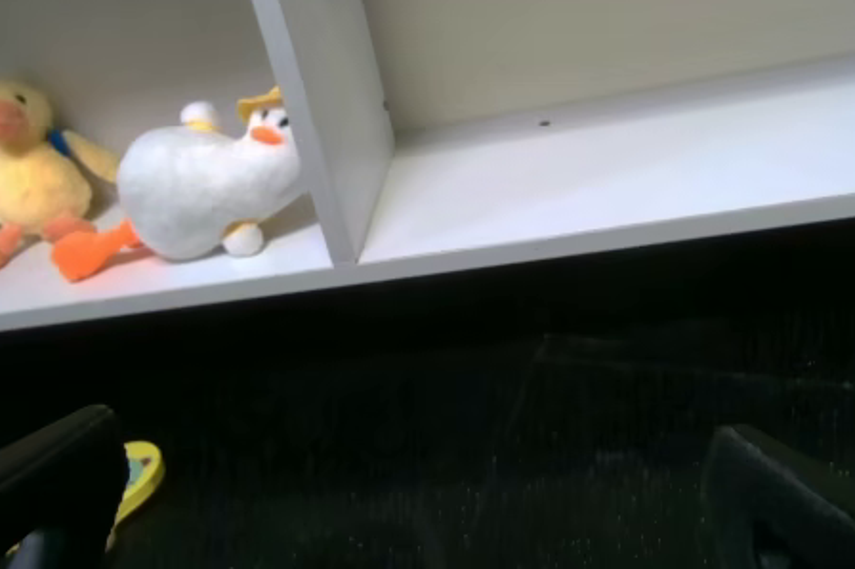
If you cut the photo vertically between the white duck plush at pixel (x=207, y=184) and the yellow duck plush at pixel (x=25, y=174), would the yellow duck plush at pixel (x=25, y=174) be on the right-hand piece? no
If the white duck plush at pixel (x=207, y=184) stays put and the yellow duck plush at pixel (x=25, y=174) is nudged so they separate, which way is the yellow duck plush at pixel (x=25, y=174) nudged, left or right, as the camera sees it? left
